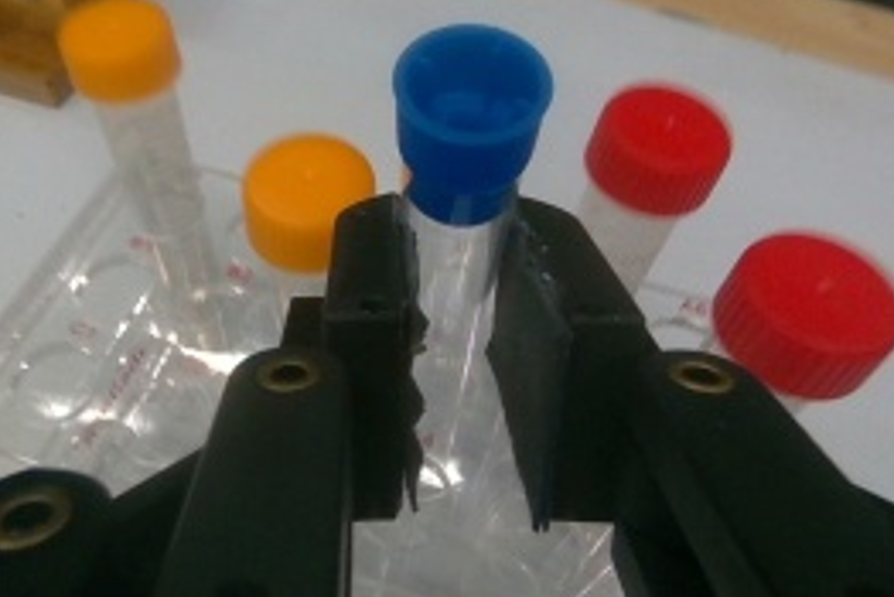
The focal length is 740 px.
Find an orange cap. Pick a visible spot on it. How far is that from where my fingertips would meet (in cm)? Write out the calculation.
Where the fingertips would meet: at (436, 264), depth: about 11.2 cm
Orange cap: at (312, 175), depth: about 11.4 cm
Ahead = object depth - fingertip depth = 11.4 - 11.2 = 0.2 cm
Right of the fingertips: about -1.9 cm
Down from the fingertips: about -1.3 cm
Total distance = sqrt(ahead^2 + right^2 + down^2) = sqrt(0.2^2 + (-1.9)^2 + (-1.3)^2) = 2.3 cm
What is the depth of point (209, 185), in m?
0.18
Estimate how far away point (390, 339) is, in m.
0.07
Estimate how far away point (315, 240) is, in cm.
10.7
